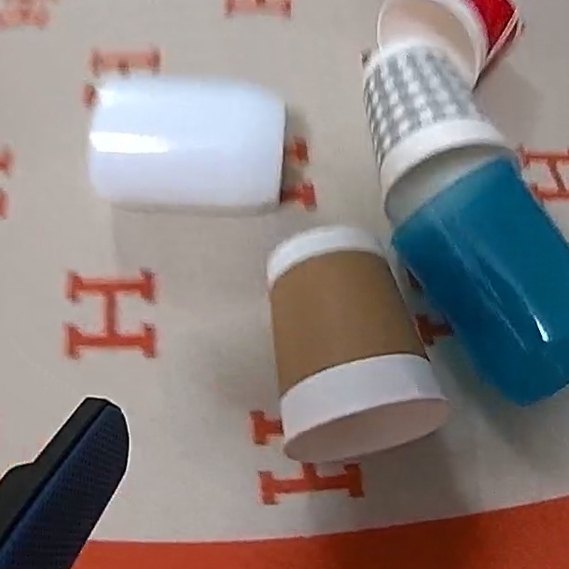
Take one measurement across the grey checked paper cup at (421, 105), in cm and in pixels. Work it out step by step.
Actual span ≈ 5.5 cm
Edges: (370, 126), (470, 87)
Apparent span = √((470 - 370)² + (126 - 87)²) = 107 px
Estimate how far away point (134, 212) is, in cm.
28.4
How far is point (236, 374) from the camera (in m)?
0.259
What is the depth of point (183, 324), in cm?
26.4
